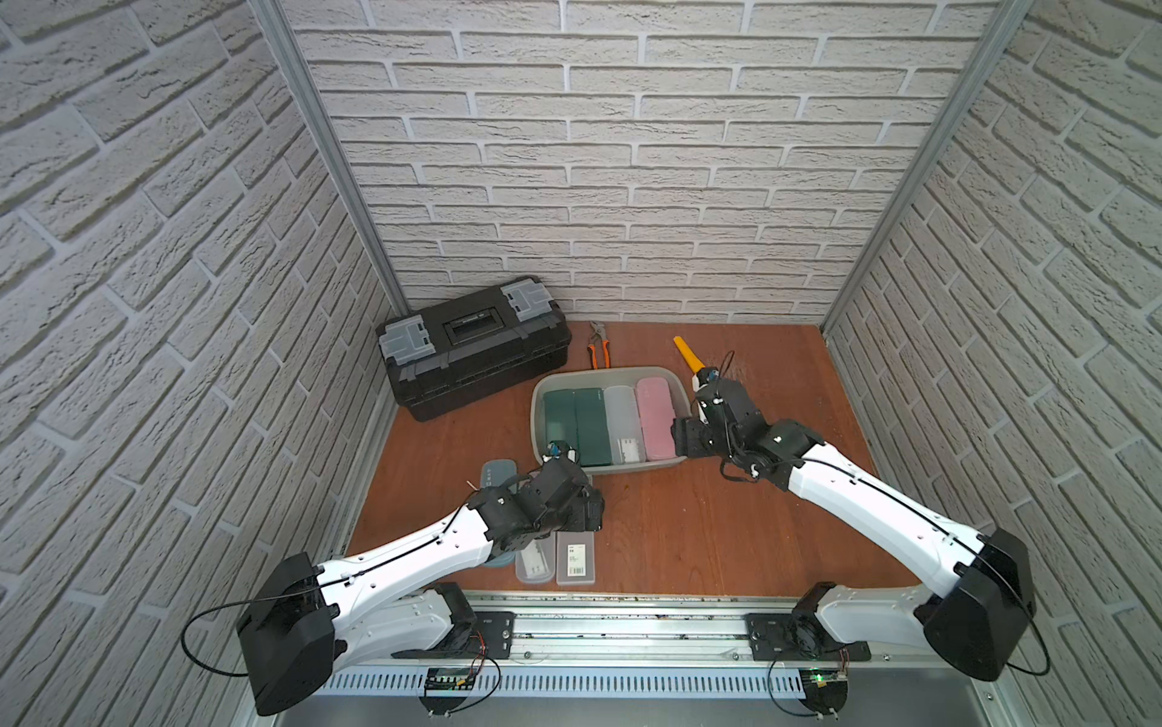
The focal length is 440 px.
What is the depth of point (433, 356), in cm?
92.9
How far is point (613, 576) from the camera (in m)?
0.825
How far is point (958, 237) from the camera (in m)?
0.819
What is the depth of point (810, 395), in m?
1.092
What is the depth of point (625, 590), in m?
0.816
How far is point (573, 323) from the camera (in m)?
1.244
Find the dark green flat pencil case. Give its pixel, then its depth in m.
(592, 437), 0.979 m
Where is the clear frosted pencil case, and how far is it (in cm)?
(623, 435), 99.9 cm
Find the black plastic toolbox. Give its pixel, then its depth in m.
(444, 360), 0.930 m
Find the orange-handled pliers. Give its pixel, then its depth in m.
(598, 337), 1.199 m
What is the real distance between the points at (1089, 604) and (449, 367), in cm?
109.1
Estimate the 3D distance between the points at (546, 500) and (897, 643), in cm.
47.0
